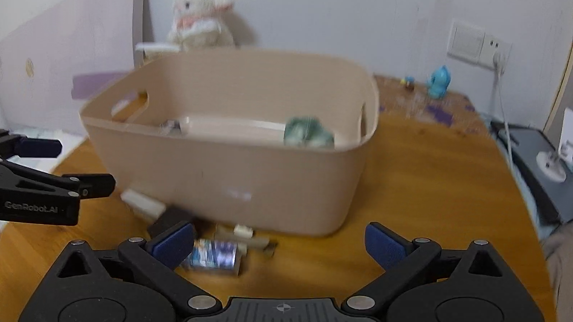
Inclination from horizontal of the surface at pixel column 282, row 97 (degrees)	87
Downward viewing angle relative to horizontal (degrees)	39
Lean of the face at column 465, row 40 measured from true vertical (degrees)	1
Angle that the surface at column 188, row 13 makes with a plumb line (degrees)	9
